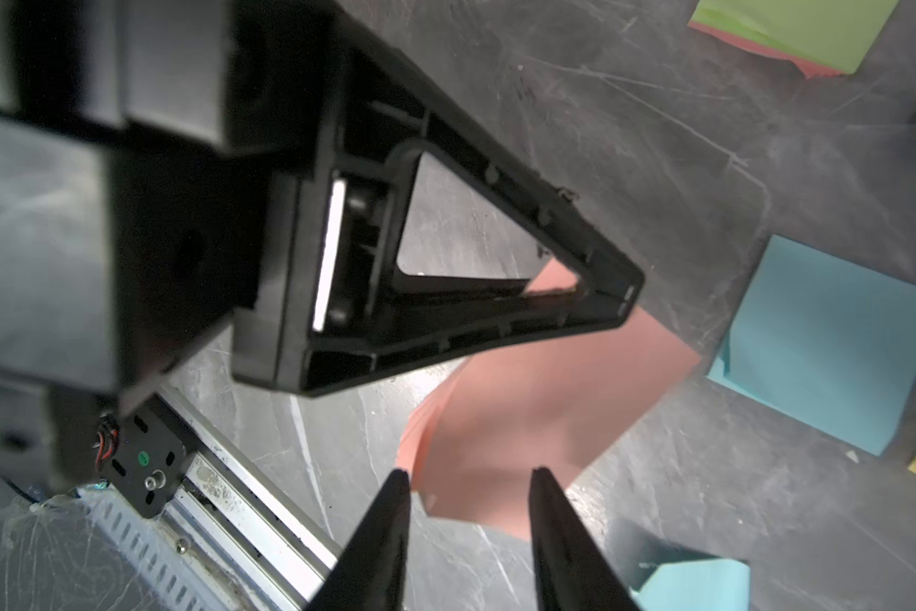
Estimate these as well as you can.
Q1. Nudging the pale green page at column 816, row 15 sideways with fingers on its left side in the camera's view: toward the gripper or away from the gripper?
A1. Away from the gripper.

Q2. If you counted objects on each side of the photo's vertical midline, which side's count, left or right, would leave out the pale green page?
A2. Left.

